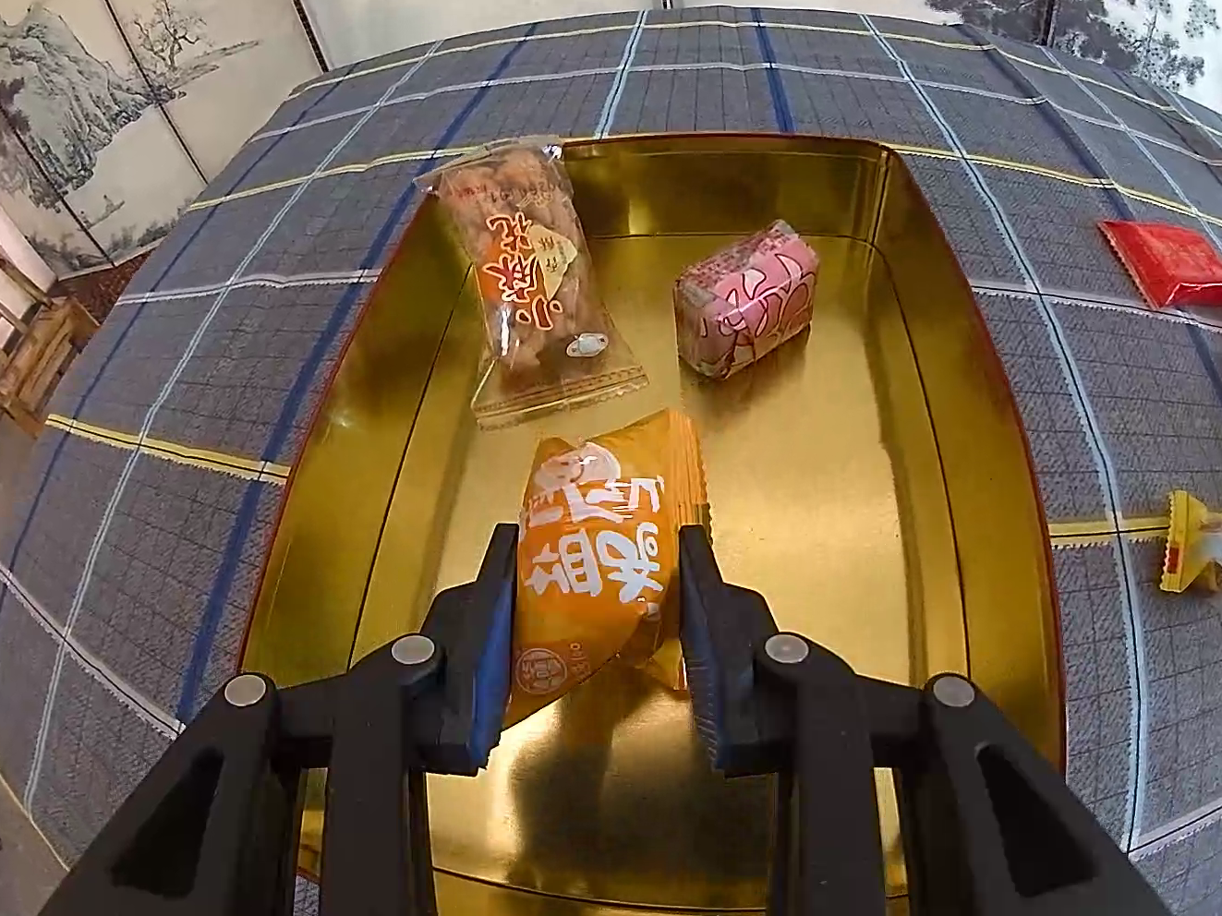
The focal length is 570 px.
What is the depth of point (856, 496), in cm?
15.9
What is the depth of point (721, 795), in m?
0.116
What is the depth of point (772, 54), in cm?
35.3
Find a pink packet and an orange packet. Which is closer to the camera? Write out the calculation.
Pink packet: at (751, 296), depth ≈ 16.6 cm
Orange packet: at (607, 504), depth ≈ 9.7 cm
Comparison: 9.7 < 16.6
Closer: orange packet
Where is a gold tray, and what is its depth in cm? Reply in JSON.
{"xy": [869, 467], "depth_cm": 16.3}
